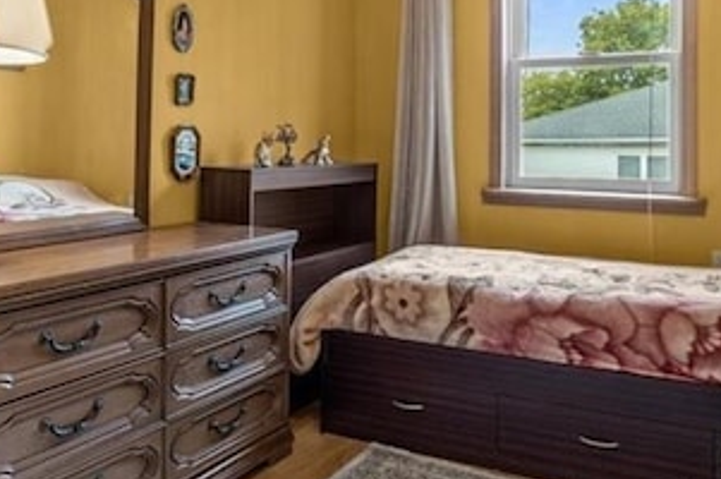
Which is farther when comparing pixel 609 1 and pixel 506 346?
pixel 609 1

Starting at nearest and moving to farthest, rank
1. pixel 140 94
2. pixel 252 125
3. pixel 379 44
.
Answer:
pixel 140 94, pixel 252 125, pixel 379 44

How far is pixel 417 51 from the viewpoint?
4117 millimetres

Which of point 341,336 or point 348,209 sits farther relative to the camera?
point 348,209

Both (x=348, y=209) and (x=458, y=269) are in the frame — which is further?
(x=348, y=209)

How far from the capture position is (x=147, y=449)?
2.28m

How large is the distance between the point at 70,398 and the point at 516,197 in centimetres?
271

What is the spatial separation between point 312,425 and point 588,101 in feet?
6.93

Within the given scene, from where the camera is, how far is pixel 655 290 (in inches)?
118

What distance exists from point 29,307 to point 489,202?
2.79 meters

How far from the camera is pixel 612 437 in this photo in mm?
2828

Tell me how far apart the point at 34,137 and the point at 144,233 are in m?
0.57

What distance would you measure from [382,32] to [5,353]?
3111 millimetres

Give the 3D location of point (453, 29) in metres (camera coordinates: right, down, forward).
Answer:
(0.50, -1.14, 4.17)

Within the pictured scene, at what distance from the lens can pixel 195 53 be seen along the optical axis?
317 centimetres

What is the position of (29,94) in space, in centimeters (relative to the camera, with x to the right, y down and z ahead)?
(-106, -46, 234)

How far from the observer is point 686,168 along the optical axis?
151 inches

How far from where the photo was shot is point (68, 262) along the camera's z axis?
2119mm

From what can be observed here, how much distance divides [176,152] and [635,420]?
6.38 ft

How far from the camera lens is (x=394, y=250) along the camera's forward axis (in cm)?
427

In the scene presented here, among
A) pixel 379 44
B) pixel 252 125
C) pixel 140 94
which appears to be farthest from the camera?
pixel 379 44

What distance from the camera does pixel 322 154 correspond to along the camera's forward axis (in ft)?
12.8

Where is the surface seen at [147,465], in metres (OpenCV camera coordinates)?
(-0.63, 0.66, 2.29)
